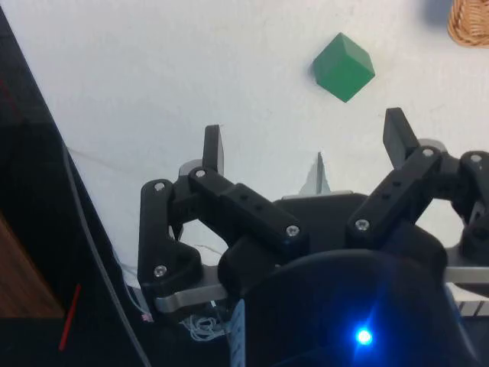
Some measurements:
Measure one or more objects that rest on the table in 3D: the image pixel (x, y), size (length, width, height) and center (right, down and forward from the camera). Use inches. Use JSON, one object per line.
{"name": "green cube", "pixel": [343, 67], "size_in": [2.1, 2.0, 2.0], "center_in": [4.7, -5.6, 22.2]}

